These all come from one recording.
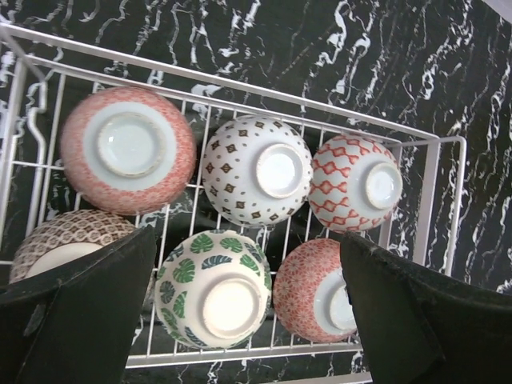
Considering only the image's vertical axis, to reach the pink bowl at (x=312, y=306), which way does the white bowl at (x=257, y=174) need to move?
Down.

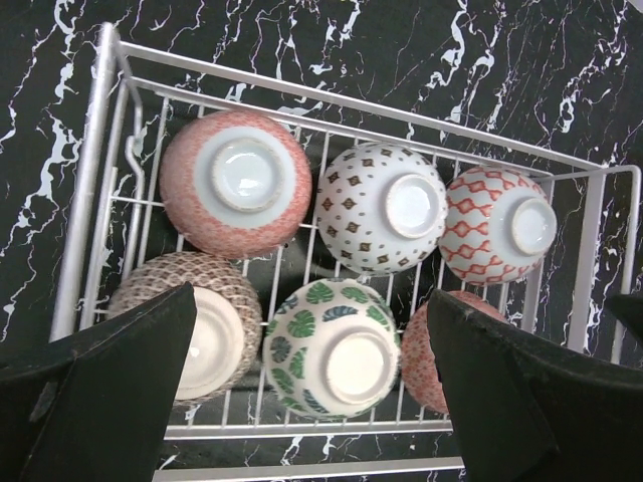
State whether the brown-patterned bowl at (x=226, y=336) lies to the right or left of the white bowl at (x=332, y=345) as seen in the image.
Left.

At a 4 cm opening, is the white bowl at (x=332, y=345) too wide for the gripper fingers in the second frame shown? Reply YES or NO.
YES.

